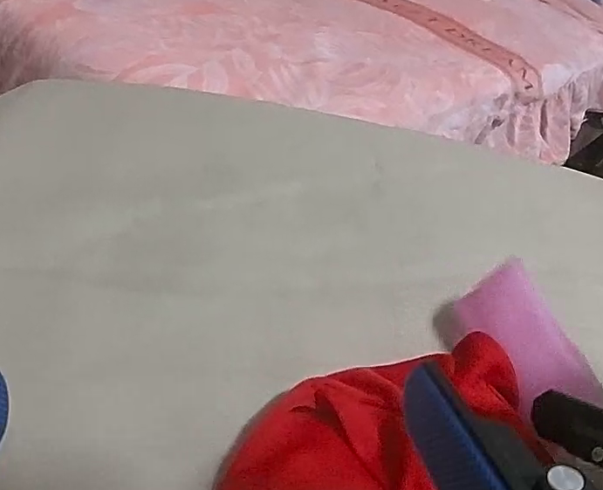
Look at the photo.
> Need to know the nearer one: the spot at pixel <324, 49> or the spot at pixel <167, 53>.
The spot at pixel <167, 53>.
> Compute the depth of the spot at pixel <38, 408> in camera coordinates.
~17.7 centimeters.
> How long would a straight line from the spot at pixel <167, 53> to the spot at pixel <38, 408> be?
~49.8 centimeters.
